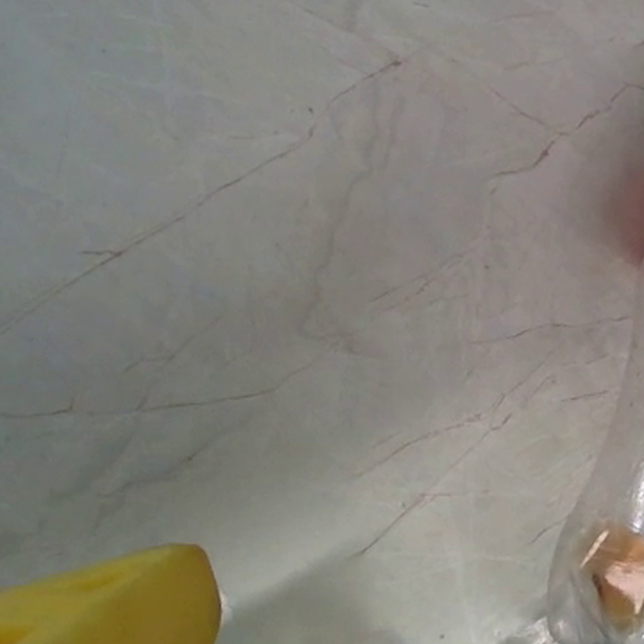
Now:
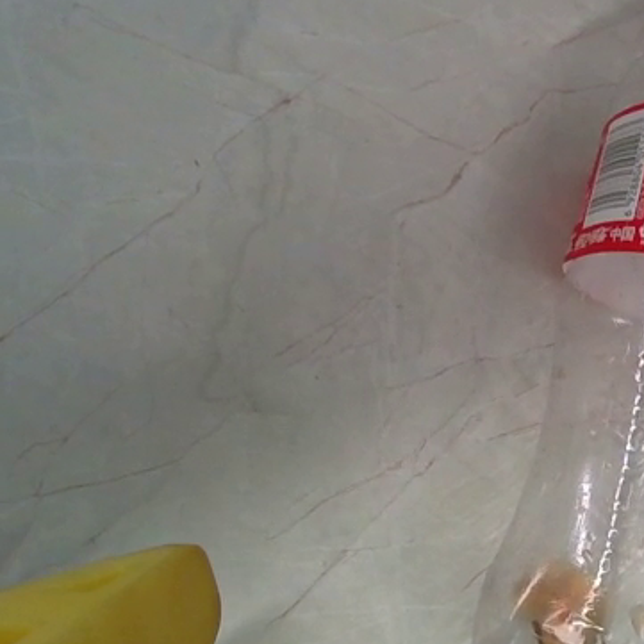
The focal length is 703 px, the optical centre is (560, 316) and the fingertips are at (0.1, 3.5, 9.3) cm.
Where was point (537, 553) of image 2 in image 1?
[609, 510]
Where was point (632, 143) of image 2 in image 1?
out of view
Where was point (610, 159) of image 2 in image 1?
out of view
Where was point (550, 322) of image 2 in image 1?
[623, 297]
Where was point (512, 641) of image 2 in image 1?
[586, 589]
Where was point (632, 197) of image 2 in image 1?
out of view
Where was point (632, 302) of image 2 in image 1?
out of view
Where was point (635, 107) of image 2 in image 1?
out of view
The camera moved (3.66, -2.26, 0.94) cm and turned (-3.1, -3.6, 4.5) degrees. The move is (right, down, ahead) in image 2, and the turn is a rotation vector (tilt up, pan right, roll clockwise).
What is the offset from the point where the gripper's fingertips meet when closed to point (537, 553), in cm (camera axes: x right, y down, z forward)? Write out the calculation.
In image 1: (609, 510)
Lens distortion: small
Without the rotation = (609, 510) rotated by (3.1, 3.6, -4.5) degrees = (666, 465)
Parallax in x = 666 - 537 = 129 px
Pixels from centre = 666 - 560 = 106 px
Depth = (focal length * move right - pixels from centre * move ahead) / parallax = (703 * 3.66 - 106 * 0.94) / 129 = (2572.98 - 99.64) / 129 = 2473.34 / 129 = 19.2 cm
Right of the camera = (x - centre x) * depth / focal length = (537 - 560) * 19.2 / 703 = -0.6 cm
Down from the camera = (y - centre y) * depth / focal length = (553 - 316) * 19.2 / 703 = 6.5 cm
From the fingertips = (right, down, depth) - fingertips = (-0.6, 6.5, 19.2) - (0.1, 3.5, 9.3) = (-0.7, 3.0, 9.9) cm
Between the fingers? no
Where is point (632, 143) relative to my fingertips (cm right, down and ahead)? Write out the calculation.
In image 1: out of view, so can't triangulate
Depth by eye ≈ 18.9 cm
Right of the camera = (x - centre x) * depth / focal length = (632 - 560) * 18.9 / 703 = 1.9 cm
Down from the camera = (y - centre y) * depth / focal length = (143 - 316) * 18.9 / 703 = -4.7 cm
From the fingertips = (right, down, depth) - fingertips = (1.9, -4.7, 18.9) - (0.1, 3.5, 9.3) = (1.8, -8.2, 9.6) cm
Between the fingers? no
